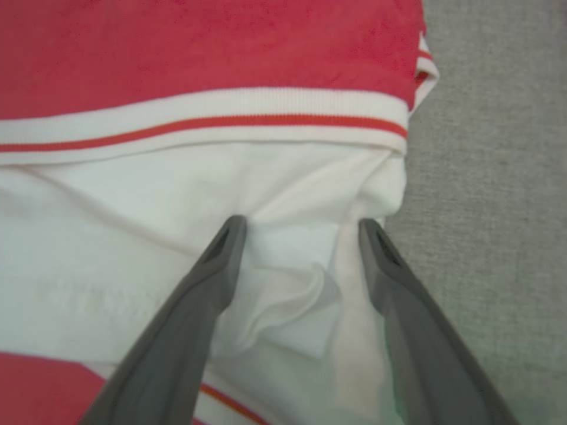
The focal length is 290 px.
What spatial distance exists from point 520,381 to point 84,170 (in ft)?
0.547

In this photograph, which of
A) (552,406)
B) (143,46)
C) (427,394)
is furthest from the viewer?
(143,46)

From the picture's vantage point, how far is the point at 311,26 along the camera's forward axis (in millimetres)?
104

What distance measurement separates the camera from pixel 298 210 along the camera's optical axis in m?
0.098

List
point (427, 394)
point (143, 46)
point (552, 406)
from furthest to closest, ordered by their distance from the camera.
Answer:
point (143, 46), point (552, 406), point (427, 394)

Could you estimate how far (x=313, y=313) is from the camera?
9.2 centimetres

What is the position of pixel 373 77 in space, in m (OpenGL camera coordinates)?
(0.031, 0.047, -0.098)

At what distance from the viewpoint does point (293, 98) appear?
101mm

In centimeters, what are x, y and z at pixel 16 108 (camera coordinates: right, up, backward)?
(-10.5, 4.1, -11.6)

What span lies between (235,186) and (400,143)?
0.058m

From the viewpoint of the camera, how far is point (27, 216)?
11.1 cm

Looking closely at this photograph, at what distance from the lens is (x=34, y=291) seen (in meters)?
0.108

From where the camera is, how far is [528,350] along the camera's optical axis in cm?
8.5

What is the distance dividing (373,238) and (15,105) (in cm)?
14.6

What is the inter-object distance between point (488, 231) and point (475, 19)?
0.084 m

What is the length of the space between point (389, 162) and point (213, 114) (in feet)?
0.210

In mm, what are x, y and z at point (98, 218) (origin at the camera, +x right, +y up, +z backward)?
(-66, -2, -108)

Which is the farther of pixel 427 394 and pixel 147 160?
pixel 147 160

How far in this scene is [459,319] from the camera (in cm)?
8.9

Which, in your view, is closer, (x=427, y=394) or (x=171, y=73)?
(x=427, y=394)

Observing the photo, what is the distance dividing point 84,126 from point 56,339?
7.7 cm

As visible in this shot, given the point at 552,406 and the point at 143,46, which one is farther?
the point at 143,46

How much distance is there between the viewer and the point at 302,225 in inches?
3.87
